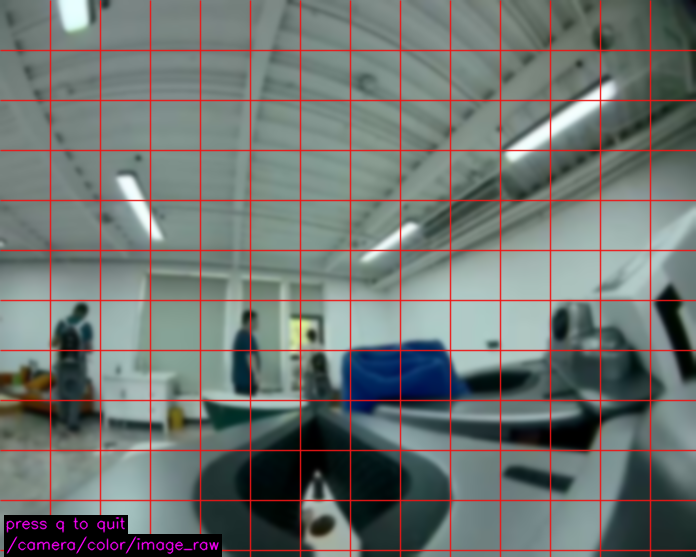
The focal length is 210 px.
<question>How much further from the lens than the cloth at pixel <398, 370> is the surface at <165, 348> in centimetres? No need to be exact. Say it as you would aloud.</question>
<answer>two hundred forty-four centimetres</answer>
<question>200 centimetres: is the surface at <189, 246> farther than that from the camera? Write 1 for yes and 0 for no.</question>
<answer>1</answer>
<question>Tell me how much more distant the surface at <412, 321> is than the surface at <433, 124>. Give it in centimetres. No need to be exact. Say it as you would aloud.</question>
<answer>two hundred fifty-two centimetres</answer>
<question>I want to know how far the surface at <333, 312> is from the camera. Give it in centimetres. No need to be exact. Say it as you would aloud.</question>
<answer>four hundred twenty-five centimetres</answer>
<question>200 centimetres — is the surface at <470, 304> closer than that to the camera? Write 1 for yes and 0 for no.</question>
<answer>0</answer>
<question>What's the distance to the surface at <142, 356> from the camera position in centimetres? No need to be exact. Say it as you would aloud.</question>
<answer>two hundred thirty-one centimetres</answer>
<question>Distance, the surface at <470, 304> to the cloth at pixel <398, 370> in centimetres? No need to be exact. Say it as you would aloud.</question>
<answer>three hundred seventy-two centimetres</answer>
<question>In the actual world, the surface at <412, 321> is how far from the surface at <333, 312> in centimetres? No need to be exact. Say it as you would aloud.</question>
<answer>one hundred sixty-one centimetres</answer>
